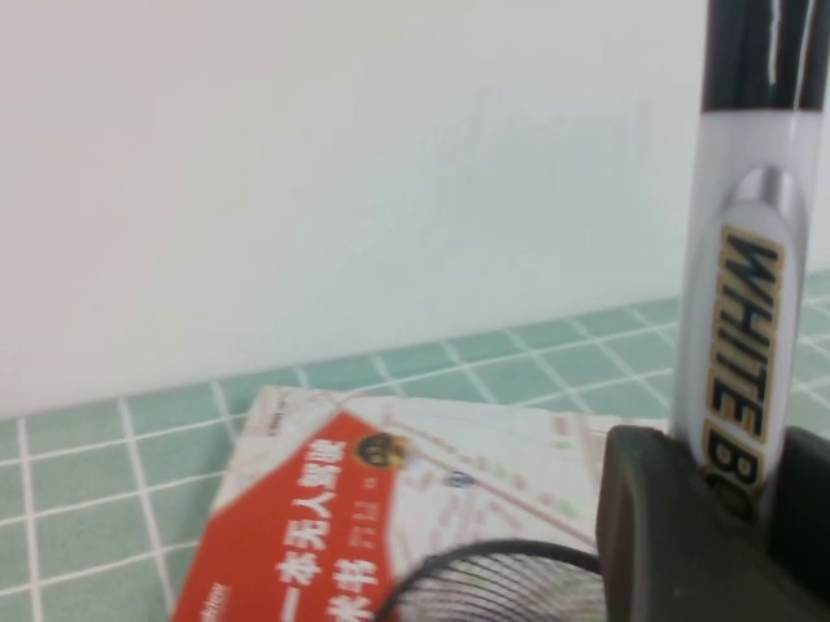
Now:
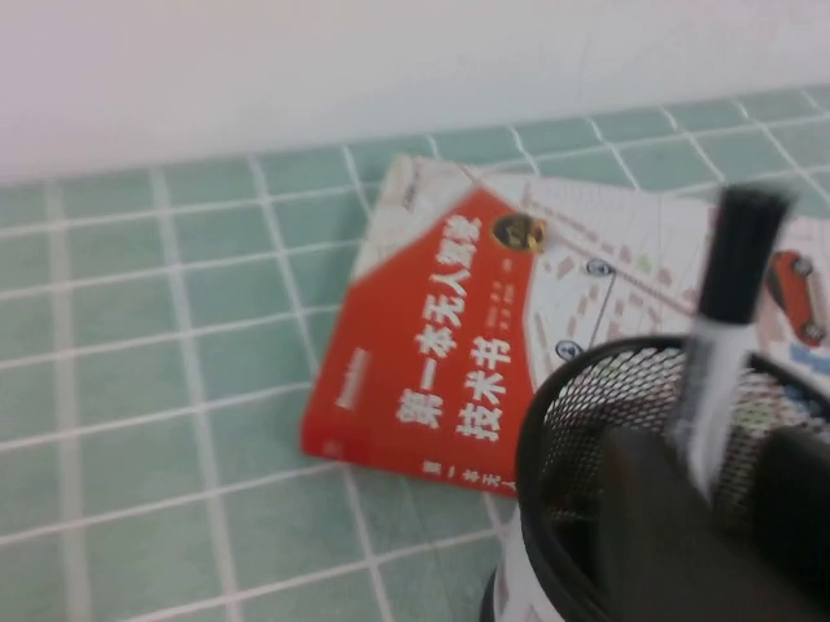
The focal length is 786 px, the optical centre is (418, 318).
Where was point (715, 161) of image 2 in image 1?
[559, 373]
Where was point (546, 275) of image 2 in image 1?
[408, 490]
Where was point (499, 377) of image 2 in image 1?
[364, 601]
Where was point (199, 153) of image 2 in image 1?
[64, 399]
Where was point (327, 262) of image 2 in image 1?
[190, 496]
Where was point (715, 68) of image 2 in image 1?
[549, 293]
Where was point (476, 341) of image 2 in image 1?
[339, 564]
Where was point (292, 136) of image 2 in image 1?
[160, 376]
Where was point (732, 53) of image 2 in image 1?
[562, 281]
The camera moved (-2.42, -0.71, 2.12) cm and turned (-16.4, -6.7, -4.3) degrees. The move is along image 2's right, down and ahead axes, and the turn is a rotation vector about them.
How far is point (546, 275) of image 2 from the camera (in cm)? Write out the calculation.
In image 1: (408, 490)
Lens distortion: small
With the camera's turn undone = (408, 490) rotated by (16.4, 6.7, 4.3) degrees = (496, 265)
Disparity in x = 496 - 546 = -50 px
Pixels from centre = 496 - 418 = 78 px
Depth = (focal length * move right - pixels from centre * move ahead) / disparity = (786 * (-2.42) - 78 * 2.12) / (-50) = (-1902.12 - 165.36) / (-50) = -2067.48 / (-50) = 41.3 cm
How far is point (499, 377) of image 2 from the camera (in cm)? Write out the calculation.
In image 1: (364, 601)
Lens distortion: small
With the camera's turn undone = (364, 601) rotated by (16.4, 6.7, 4.3) degrees = (445, 363)
Disparity in x = 445 - 499 = -54 px
Pixels from centre = 445 - 418 = 27 px
Depth = (focal length * move right - pixels from centre * move ahead) / disparity = (786 * (-2.42) - 27 * 2.12) / (-54) = (-1902.12 - 57.24) / (-54) = -1959.36 / (-54) = 36.3 cm
